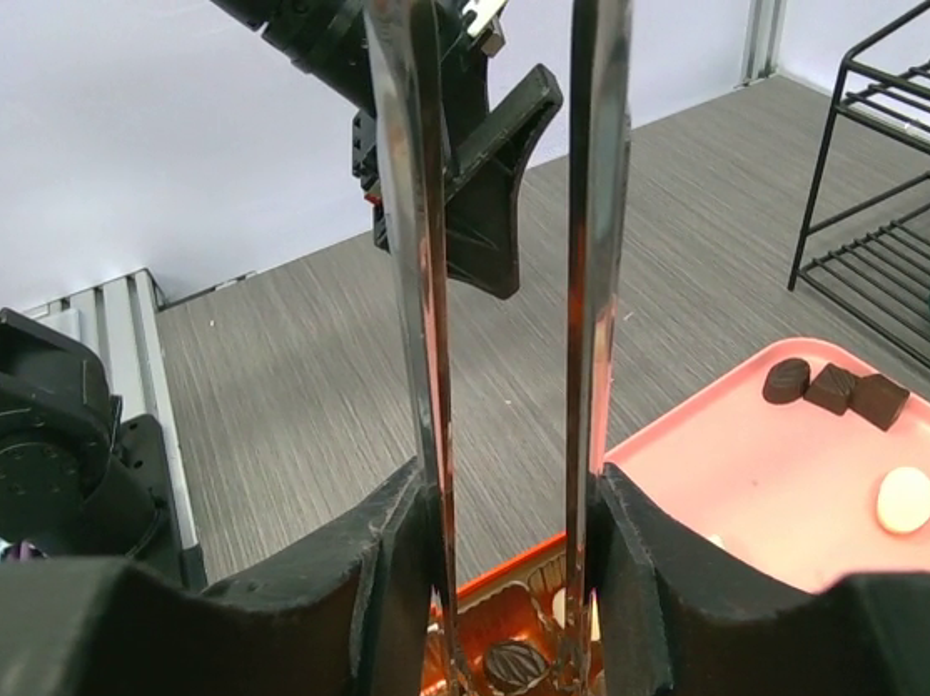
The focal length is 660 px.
Q: Someone directly in front of the camera, looking back at it, wants to face the tray @ [770, 479]. Should they turn right or left?
A: Left
Q: The tray @ [770, 479] lands on which side, left or right, if the image is flipped top-to-bottom?
A: Right
